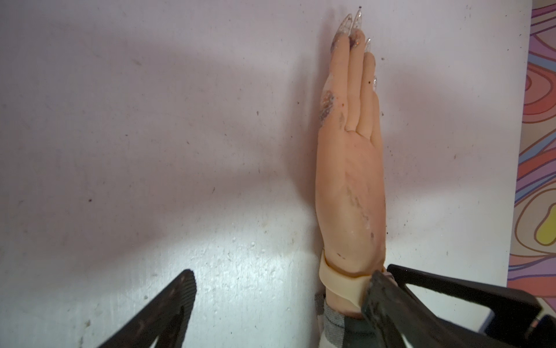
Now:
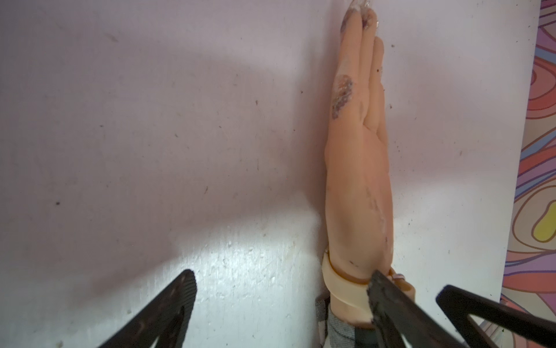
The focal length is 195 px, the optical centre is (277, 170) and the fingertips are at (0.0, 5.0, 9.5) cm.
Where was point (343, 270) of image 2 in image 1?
[334, 264]
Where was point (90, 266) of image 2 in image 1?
[114, 255]
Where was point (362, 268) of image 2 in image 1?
[349, 261]
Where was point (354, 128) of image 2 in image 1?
[334, 135]
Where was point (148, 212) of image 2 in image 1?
[164, 209]
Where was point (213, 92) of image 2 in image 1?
[219, 105]
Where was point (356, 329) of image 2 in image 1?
[346, 318]
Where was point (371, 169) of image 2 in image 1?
[362, 171]
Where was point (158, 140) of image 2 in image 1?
[172, 147]
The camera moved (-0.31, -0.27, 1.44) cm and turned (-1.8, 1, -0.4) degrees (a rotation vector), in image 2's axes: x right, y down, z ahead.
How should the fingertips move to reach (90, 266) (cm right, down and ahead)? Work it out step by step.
Same point in image 1: (114, 255)
Lens distortion: small
With the camera's turn undone = (114, 255) rotated by (1.8, -1, 0.4) degrees = (110, 248)
Shift in x = 110 - 90 = 20 px
Pixels from centre = 110 - 277 = -167 px
Depth = (focal length * move right - pixels from centre * move ahead) / shift = (195 * (-0.31) - (-167) * 1.44) / 20 = (-60.45 - (-240.48)) / 20 = 180.03 / 20 = 9.0 cm
Right of the camera: about -8.7 cm
Down from the camera: about 4.1 cm
Offset = (right, down, depth) - fingertips = (-8.7, 4.1, 9.0) - (0.0, 5.0, 9.5) = (-8.7, -0.9, -0.5) cm
Between the fingers? no
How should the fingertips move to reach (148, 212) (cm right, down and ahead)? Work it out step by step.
Same point in image 1: (164, 209)
Lens distortion: small, but non-square pixels can throw off triangulation
Depth by eye: about 9.9 cm
Right of the camera = (x - centre x) * depth / focal length = (148 - 277) * 9.9 / 195 = -6.5 cm
Down from the camera = (y - centre y) * depth / focal length = (212 - 170) * 9.9 / 195 = 2.1 cm
Offset = (right, down, depth) - fingertips = (-6.5, 2.1, 9.9) - (0.0, 5.0, 9.5) = (-6.5, -2.9, 0.4) cm
Between the fingers? no
